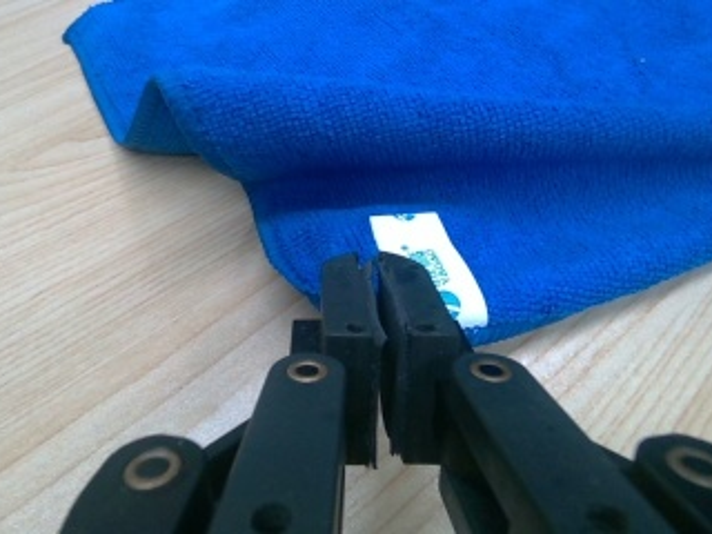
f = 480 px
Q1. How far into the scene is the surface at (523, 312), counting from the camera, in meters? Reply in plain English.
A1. The surface at (523, 312) has a depth from the camera of 0.11m.

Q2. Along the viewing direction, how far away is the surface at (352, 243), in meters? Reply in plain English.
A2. The distance from the camera to the surface at (352, 243) is 0.12m.

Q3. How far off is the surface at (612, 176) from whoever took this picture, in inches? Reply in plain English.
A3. The depth of the surface at (612, 176) is 6in.

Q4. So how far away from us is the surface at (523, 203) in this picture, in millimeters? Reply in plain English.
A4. The camera sees the surface at (523, 203) at a depth of 135mm.

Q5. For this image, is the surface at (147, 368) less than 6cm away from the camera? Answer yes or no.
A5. no

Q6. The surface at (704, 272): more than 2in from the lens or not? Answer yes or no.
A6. yes

